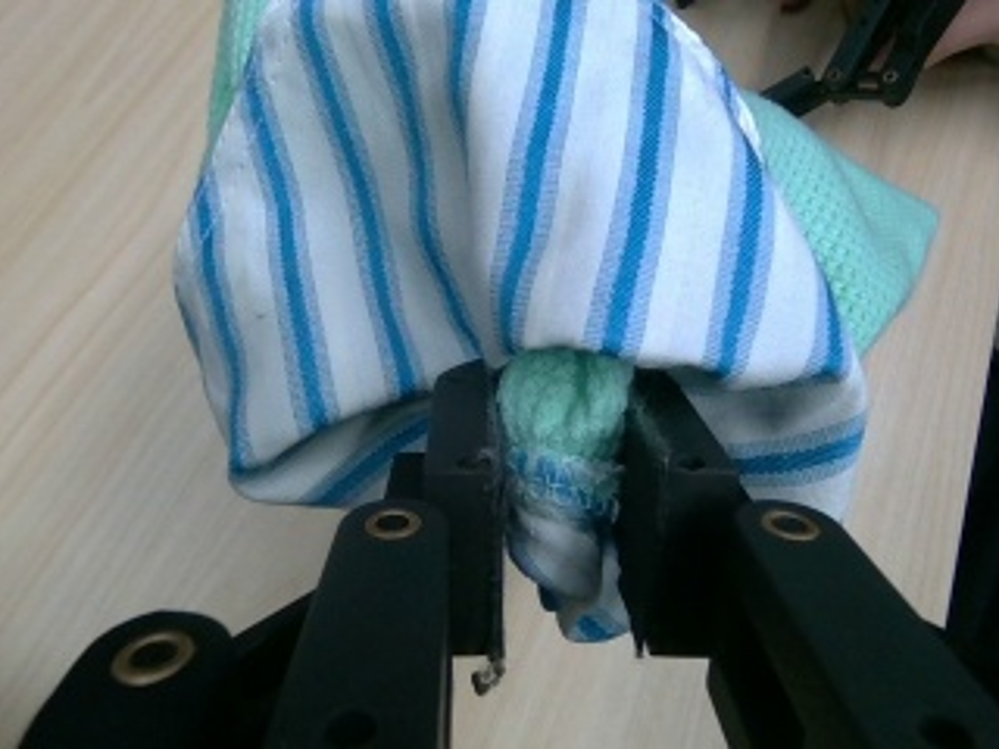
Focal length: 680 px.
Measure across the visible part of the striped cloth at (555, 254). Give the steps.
True size ≈ 8.8 cm
Edge pixels: (179, 246), (816, 260)
Apparent size = √((816 - 179)² + (260 - 246)²) = 637 px
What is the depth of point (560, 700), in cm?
24.2
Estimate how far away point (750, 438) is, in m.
0.098
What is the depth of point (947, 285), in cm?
31.8
